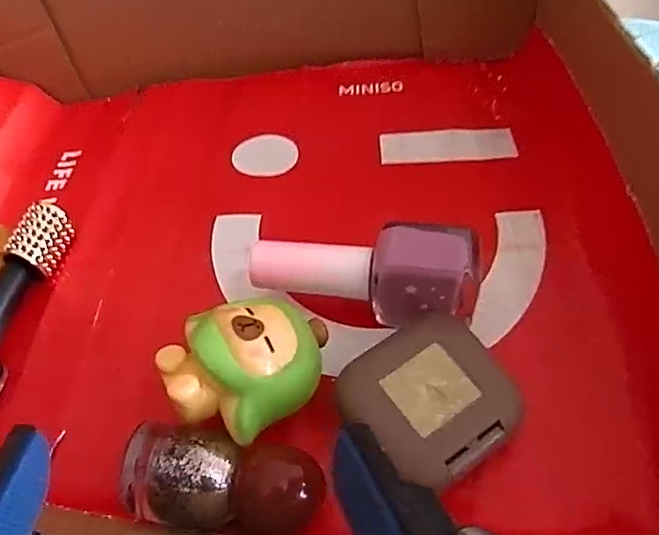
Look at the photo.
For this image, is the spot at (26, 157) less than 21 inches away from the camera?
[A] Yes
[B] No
A
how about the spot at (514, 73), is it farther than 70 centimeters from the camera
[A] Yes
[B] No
B
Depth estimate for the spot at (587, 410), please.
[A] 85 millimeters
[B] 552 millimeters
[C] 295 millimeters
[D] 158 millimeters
D
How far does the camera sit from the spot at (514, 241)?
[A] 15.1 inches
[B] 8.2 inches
B
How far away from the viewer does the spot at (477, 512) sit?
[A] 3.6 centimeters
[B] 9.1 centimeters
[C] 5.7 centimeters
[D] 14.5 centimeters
D
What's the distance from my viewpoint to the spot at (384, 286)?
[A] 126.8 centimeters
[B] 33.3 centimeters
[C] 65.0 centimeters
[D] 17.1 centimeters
D
